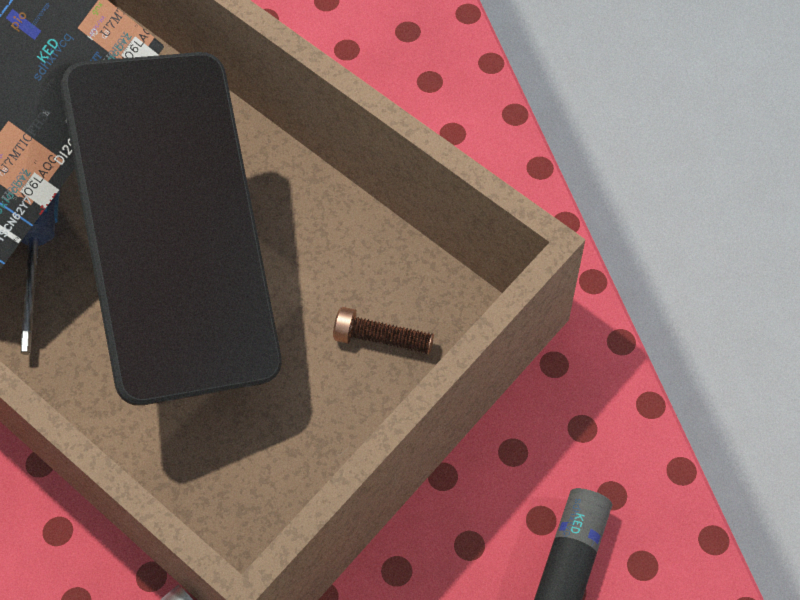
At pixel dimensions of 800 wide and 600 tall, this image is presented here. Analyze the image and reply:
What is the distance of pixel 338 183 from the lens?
670 millimetres

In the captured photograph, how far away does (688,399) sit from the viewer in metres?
1.384

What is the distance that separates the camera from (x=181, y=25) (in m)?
0.678

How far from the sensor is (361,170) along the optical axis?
0.653m

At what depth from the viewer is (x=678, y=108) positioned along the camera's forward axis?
60.38 inches

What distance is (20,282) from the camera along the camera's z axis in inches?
25.58

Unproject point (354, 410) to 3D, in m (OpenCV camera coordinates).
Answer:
(-0.020, 0.048, 0.619)

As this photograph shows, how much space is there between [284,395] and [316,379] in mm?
16

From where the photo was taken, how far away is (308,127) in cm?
66.0

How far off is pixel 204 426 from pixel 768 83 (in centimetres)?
108.8

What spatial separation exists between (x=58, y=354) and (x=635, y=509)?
26.1cm

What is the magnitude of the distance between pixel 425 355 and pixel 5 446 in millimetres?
187

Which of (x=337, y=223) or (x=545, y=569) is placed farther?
(x=337, y=223)

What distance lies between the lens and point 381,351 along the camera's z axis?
631mm

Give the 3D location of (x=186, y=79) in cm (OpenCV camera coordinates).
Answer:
(-9.0, -9.3, 59.7)

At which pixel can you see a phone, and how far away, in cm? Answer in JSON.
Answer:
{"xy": [170, 226], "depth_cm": 58.3}

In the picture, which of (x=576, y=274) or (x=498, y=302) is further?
(x=576, y=274)

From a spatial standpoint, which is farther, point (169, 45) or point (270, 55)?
point (169, 45)
